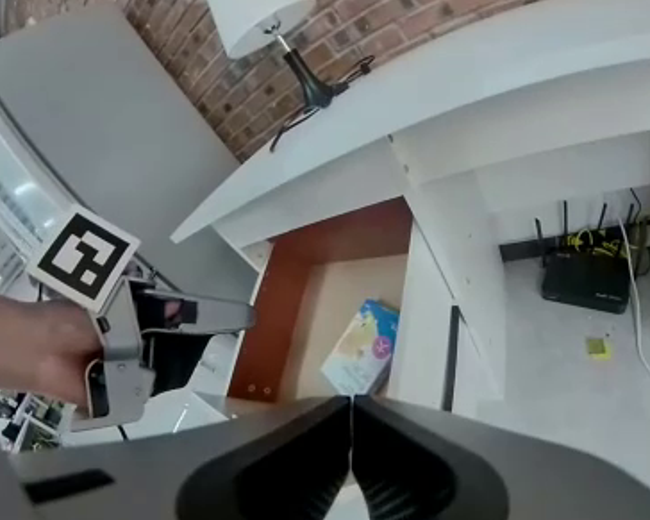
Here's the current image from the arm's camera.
Between the surface at [222, 74] and the packet at [366, 342], which is at greater depth?
A) the packet at [366, 342]
B) the surface at [222, 74]

B

how far between the packet at [366, 342] and the surface at [202, 193]
A) 48.9 inches
B) 28.6 inches

B

From the camera, how far is the surface at [202, 193]?
A) 16.8 inches
B) 32.7 inches
C) 8.7 inches
D) 63.6 inches

B

20 inches: is the surface at [208, 236] farther than that from the camera?
A) Yes
B) No

A

In the actual world, the surface at [208, 236] is how far from the surface at [320, 272]?
A) 18.7 inches
B) 13.1 inches

A

Which is nearer to us in this shot, the surface at [149, 167] or the surface at [320, 272]?
A) the surface at [149, 167]
B) the surface at [320, 272]

B

